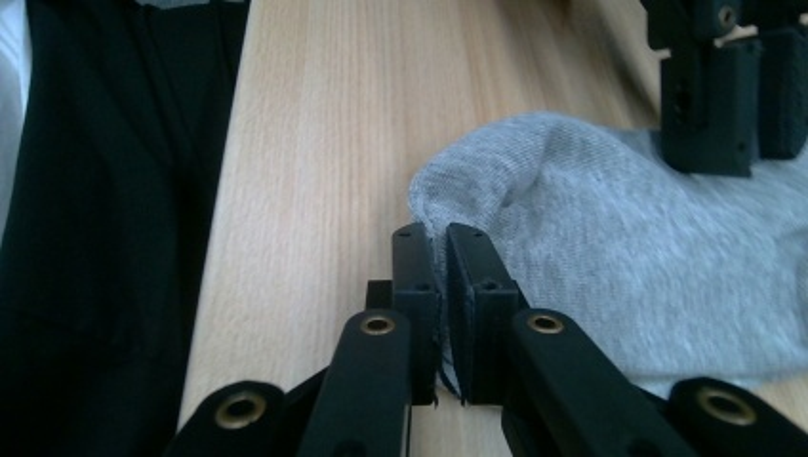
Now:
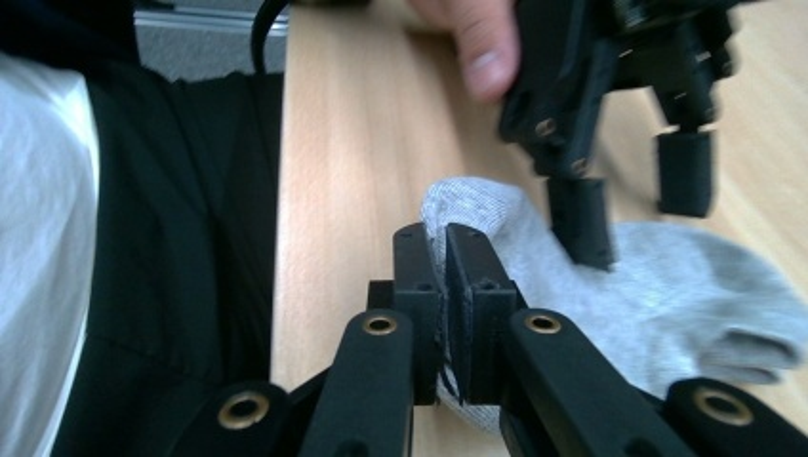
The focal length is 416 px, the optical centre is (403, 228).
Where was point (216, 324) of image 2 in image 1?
[169, 295]
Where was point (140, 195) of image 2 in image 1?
[82, 134]
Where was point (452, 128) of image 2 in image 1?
[471, 56]
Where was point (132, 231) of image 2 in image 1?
[67, 177]
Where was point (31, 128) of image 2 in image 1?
out of view
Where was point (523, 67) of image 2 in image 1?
out of view
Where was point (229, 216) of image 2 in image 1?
[196, 164]
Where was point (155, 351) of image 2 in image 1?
[87, 326]
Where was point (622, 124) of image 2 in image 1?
hidden
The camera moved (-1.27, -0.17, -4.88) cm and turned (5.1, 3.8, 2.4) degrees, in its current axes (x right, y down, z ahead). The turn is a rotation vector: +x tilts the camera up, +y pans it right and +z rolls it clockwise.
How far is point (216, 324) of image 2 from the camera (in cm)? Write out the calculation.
In image 1: (169, 295)
Lens distortion: small
With the camera's turn undone = (169, 295) rotated by (-5.1, -3.8, -2.4) degrees = (130, 348)
Shift in x = 130 - 216 = -86 px
Pixels from centre = 130 - 403 = -273 px
Depth = (focal length * move right - pixels from centre * move ahead) / shift = (416 * (-1.27) - (-273) * (-4.88)) / (-86) = (-528.32 - 1332.24) / (-86) = -1860.56 / (-86) = 21.6 cm
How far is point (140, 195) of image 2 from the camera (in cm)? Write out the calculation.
In image 1: (82, 134)
Lens distortion: small
With the camera's turn undone = (82, 134) rotated by (-5.1, -3.8, -2.4) degrees = (38, 183)
Shift in x = 38 - 140 = -102 px
Pixels from centre = 38 - 403 = -365 px
Depth = (focal length * move right - pixels from centre * move ahead) / shift = (416 * (-1.27) - (-365) * (-4.88)) / (-102) = (-528.32 - 1781.2) / (-102) = -2309.52 / (-102) = 22.6 cm
